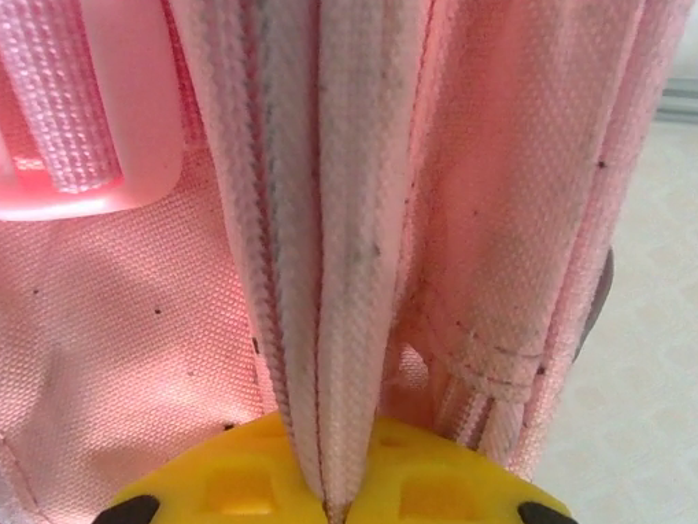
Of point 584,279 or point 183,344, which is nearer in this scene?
point 584,279

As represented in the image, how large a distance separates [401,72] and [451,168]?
26 mm

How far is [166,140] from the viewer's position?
0.077 meters

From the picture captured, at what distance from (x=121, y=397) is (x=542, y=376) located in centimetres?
7.3

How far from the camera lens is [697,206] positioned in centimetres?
57.6

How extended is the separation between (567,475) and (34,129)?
0.578 meters

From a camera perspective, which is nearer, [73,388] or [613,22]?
[613,22]

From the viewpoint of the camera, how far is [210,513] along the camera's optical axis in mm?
60

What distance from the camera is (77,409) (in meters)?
0.096

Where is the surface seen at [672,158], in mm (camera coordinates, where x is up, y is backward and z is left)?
(114, -601, -356)

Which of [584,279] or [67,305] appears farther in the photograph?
[67,305]

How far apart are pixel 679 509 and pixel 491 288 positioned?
0.555 metres

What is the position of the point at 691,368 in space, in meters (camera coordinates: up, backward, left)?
(-0.104, -0.528, -0.335)

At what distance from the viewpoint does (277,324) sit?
0.064m

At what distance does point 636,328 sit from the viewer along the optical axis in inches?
21.91

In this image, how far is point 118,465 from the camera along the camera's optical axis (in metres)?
0.100

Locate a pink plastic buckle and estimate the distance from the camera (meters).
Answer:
[45, 84], 0.066 meters

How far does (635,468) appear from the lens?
51.6cm
